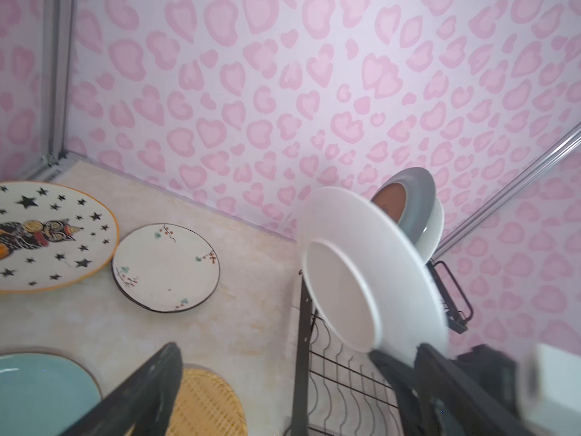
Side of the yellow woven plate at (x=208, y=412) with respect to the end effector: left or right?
Left, judging by the image.
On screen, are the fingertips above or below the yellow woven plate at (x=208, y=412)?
The fingertips appear above the yellow woven plate at (x=208, y=412) in the picture.
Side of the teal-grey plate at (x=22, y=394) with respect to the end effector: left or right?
Left, judging by the image.
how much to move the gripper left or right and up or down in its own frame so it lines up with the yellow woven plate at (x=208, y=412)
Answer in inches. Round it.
It's 5 in left and 13 in down in the gripper's frame.
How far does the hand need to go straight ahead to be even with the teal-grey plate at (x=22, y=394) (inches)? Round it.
Something like 4 in.
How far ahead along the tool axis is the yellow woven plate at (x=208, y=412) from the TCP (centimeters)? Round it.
Roughly 15 cm ahead of the tips.
